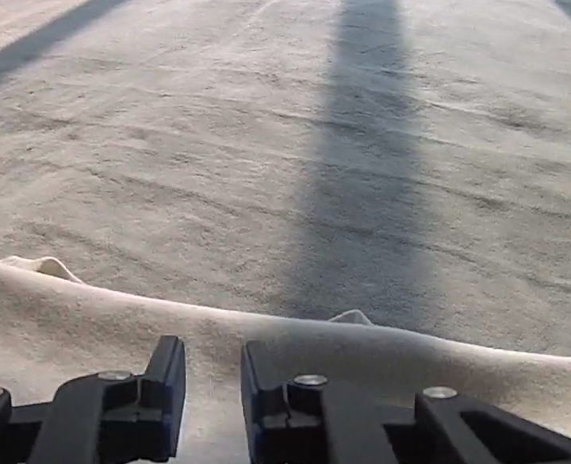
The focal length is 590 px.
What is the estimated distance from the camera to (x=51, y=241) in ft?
0.917

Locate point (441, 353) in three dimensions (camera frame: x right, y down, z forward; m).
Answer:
(0.047, 0.036, 0.170)

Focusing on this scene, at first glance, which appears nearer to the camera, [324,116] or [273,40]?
[324,116]

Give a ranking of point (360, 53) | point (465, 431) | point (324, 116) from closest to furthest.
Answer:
point (465, 431)
point (324, 116)
point (360, 53)

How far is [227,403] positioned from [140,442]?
71 mm

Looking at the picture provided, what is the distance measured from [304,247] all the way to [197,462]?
0.489 ft

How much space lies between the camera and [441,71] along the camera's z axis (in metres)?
0.482

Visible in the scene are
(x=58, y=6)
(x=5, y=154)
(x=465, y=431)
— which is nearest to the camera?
(x=465, y=431)

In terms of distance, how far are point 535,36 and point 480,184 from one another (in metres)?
0.354

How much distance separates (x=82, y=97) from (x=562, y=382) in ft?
1.290

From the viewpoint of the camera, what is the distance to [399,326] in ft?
0.783

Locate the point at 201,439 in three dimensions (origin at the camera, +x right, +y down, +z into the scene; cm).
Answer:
(-2.2, 5.7, 15.4)

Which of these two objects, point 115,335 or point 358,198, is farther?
point 358,198

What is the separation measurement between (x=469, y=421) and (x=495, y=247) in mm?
218

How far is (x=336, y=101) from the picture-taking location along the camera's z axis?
0.425 meters

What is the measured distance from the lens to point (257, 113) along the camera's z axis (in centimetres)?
40.8

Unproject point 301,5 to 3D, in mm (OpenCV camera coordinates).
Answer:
(23, -264, 658)

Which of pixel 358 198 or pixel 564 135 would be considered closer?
pixel 358 198

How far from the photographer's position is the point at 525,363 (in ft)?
0.549

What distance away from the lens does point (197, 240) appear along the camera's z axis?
285mm

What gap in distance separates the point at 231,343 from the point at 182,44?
422 millimetres

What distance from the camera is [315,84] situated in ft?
1.476

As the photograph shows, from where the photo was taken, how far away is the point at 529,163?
0.353m
